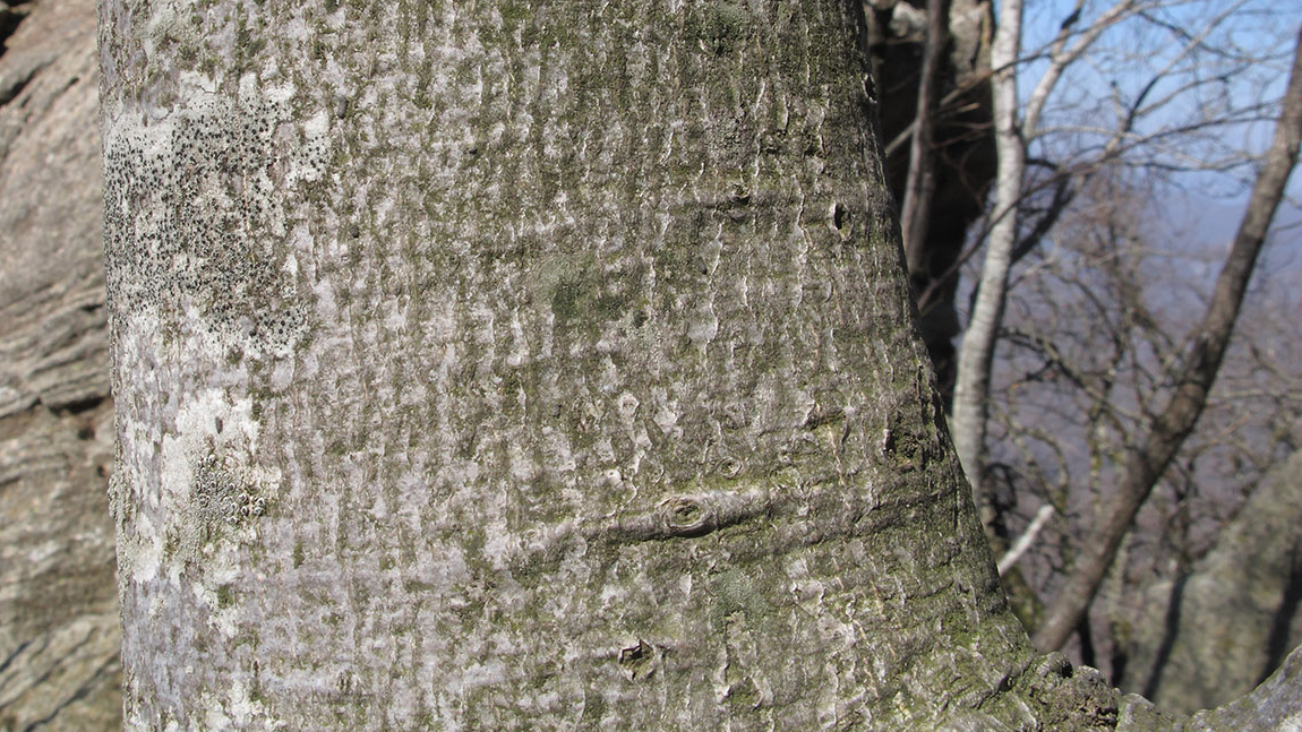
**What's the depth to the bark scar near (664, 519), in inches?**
approximately 21.2 in

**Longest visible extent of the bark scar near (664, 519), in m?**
approximately 0.111 m

